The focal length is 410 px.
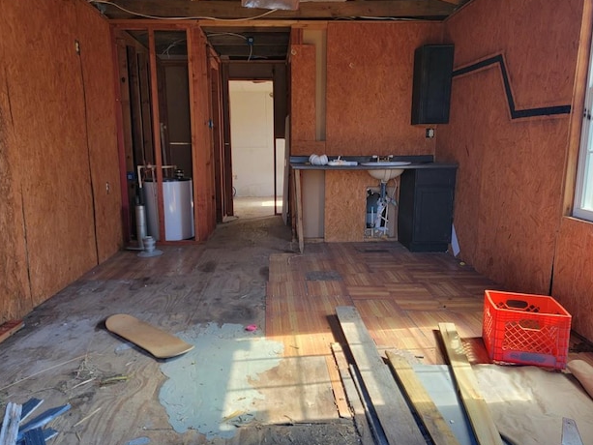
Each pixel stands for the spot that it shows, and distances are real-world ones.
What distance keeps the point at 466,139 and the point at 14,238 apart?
413 centimetres

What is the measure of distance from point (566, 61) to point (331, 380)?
104 inches

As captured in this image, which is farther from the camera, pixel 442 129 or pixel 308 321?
pixel 442 129

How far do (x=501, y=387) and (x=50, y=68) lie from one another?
12.9 ft

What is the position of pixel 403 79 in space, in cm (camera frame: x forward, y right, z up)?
(496, 129, 171)

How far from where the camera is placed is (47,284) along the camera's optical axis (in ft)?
11.0

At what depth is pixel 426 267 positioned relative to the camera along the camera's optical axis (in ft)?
13.6

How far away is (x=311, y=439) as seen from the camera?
1740mm

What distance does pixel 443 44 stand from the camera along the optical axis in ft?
15.4

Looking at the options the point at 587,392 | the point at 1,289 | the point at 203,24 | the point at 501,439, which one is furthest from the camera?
the point at 203,24

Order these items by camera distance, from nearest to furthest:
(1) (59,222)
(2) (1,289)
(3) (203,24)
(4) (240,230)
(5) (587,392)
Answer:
(5) (587,392) → (2) (1,289) → (1) (59,222) → (3) (203,24) → (4) (240,230)

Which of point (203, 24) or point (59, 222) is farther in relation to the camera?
point (203, 24)

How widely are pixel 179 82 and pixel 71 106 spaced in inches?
120

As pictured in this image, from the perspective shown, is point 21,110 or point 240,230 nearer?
point 21,110

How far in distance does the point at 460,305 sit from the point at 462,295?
0.23m

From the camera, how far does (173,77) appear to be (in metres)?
6.54

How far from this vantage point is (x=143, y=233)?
15.8 feet

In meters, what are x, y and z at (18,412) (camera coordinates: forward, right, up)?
(1.84, -1.24, -0.85)

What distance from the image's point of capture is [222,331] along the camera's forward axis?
8.97 ft

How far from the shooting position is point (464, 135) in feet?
14.3

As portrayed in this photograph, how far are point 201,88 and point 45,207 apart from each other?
2472 millimetres

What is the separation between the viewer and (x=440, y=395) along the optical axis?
2018mm

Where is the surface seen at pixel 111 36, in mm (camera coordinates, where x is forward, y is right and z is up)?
(4637, -2058, 2073)
